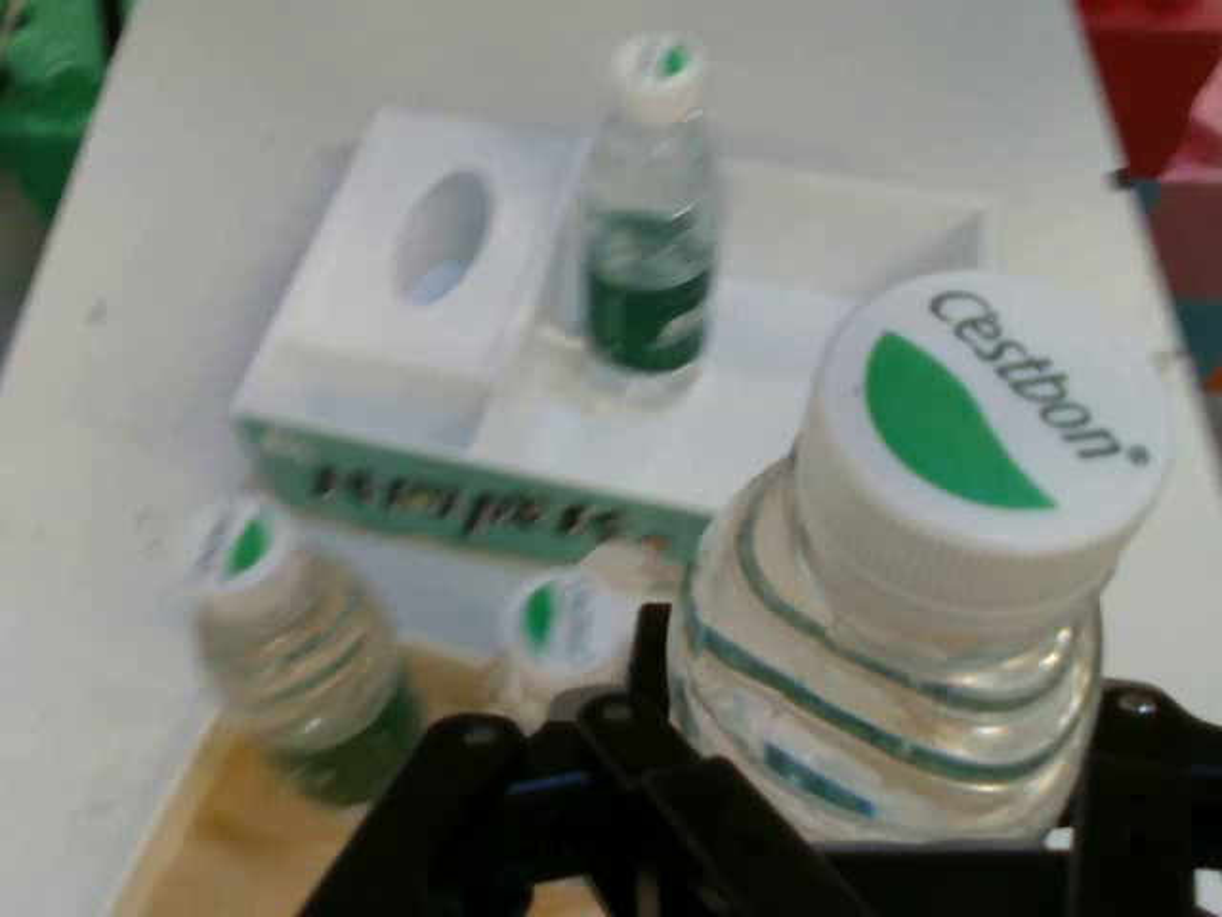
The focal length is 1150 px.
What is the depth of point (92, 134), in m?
0.698
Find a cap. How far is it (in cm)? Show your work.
Pixel: (655, 67)
Endpoints: (611, 79), (705, 79)
Apparent size = 705 - 611 = 94 px
True size ≈ 3.4 cm
Distance = focal length * true size / apparent size = 1150 * 3.4 / 94 = 41.6 cm
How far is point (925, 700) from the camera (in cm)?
13.1
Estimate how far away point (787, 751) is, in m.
0.142
